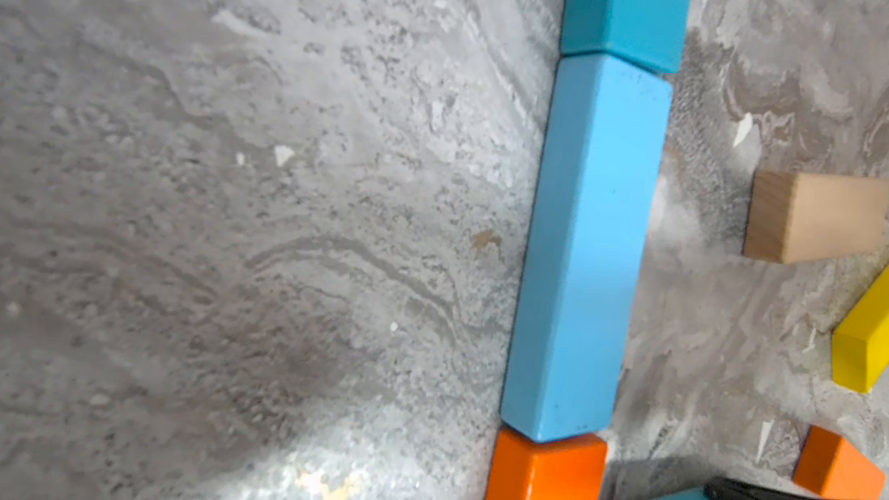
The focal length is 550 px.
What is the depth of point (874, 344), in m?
0.253
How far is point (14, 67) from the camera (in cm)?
7.5
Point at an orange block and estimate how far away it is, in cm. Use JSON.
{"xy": [542, 488], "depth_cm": 13.2}
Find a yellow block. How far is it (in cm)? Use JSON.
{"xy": [878, 326], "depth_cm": 25.3}
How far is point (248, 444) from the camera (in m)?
0.104
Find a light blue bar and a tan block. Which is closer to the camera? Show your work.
Light blue bar: pixel (607, 126), depth ≈ 12.5 cm
Tan block: pixel (818, 218), depth ≈ 19.5 cm
Compare the depths: 12.5 < 19.5
Closer: light blue bar
